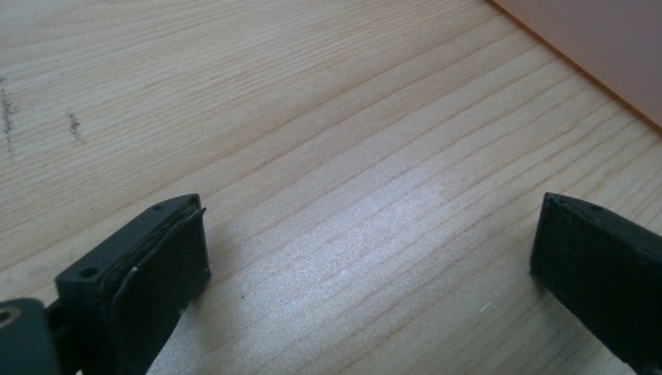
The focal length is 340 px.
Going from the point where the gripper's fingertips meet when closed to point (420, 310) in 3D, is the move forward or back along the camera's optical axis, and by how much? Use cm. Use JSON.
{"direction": "back", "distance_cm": 1.9}

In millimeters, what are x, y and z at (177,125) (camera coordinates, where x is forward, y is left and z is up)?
(123, 56, 23)

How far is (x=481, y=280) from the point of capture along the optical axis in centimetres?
9.8

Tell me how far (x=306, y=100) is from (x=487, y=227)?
0.08 m

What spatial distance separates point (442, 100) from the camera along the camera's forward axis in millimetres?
128

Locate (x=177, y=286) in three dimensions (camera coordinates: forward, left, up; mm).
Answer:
(72, 33, -21)

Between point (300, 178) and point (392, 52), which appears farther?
point (392, 52)

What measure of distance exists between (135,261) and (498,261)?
95 millimetres

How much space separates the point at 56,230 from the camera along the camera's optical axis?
105mm

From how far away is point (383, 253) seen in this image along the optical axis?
102mm

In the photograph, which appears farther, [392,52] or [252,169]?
[392,52]

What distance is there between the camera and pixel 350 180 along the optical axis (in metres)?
0.11

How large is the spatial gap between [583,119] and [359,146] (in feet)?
0.27

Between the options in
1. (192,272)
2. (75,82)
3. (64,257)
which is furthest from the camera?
(75,82)

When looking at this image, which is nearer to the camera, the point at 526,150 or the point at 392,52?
the point at 526,150

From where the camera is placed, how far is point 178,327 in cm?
9.2

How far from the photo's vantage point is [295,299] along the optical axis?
0.316 feet

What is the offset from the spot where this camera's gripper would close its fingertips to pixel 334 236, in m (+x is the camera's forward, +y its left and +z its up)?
(-0.009, 0.008, -0.008)

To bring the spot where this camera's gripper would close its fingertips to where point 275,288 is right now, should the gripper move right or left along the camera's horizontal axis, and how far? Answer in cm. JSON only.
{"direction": "left", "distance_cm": 2.6}

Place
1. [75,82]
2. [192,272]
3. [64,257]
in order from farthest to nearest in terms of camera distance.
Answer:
1. [75,82]
2. [64,257]
3. [192,272]

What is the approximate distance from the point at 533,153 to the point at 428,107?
0.04 meters

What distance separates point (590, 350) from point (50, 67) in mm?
209

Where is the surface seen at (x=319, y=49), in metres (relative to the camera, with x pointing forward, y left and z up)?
(0.139, 0.005, 0.057)

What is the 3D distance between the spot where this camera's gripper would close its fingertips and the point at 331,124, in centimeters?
3.3

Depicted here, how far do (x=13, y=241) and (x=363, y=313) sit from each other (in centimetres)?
10.9

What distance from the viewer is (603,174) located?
4.48 inches

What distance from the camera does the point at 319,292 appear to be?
0.10 meters
